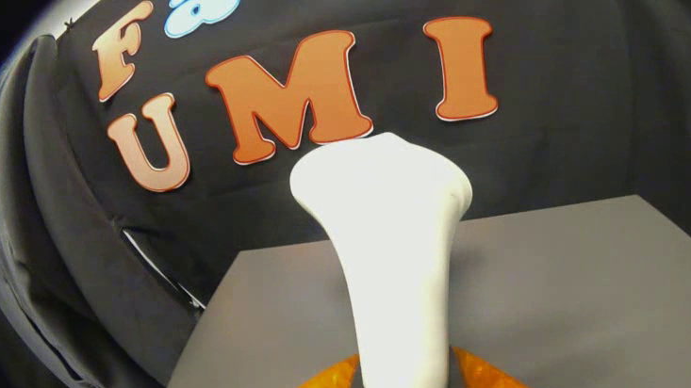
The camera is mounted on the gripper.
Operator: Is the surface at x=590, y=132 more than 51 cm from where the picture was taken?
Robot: yes
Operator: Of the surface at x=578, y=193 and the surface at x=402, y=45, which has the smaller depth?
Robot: the surface at x=402, y=45
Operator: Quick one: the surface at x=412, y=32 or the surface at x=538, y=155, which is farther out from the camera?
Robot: the surface at x=538, y=155
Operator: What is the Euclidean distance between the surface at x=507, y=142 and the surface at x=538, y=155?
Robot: 12.0 cm
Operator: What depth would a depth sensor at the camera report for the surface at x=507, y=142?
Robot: 75.5 cm
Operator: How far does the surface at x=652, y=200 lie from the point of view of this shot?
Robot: 62.0 cm
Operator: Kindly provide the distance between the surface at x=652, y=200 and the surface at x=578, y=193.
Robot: 30.7 cm
